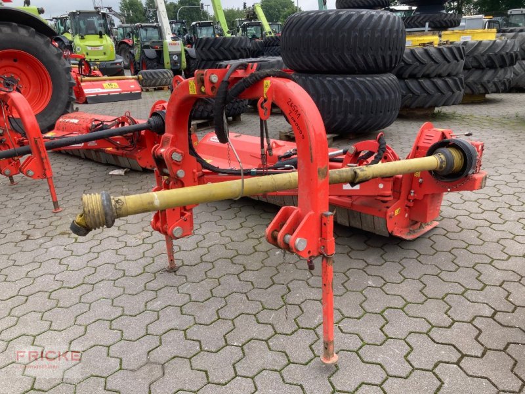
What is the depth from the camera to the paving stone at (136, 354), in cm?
209.9
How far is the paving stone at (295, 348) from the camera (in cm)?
209.4
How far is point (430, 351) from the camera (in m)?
1.99
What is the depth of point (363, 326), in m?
2.19
